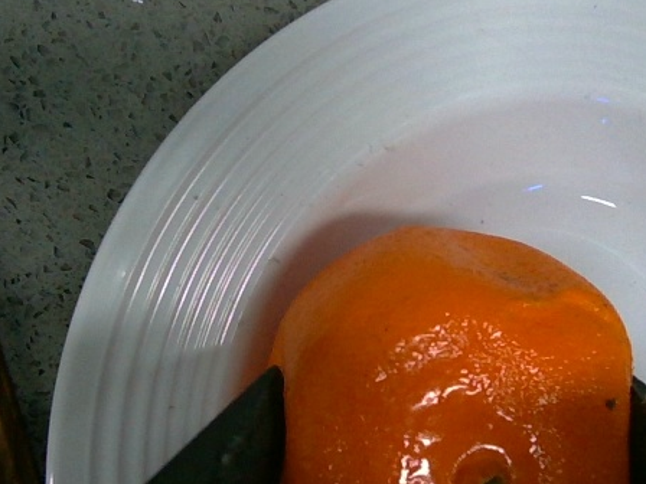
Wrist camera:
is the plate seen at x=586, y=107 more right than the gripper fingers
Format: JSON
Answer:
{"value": true}
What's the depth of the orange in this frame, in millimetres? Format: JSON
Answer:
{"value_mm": 83}
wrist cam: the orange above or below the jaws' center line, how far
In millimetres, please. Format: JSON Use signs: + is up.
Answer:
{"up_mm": 15}
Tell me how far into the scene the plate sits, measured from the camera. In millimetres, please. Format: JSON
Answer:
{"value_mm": 137}
